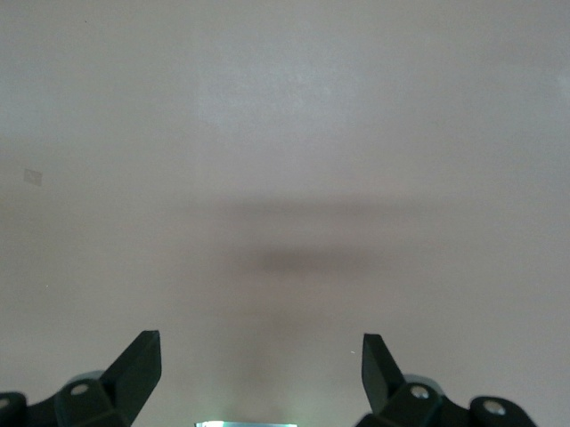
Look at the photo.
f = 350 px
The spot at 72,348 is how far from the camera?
63.0 cm
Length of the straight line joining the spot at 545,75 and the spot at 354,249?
39.0 cm
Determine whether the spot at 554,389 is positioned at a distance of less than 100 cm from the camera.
yes
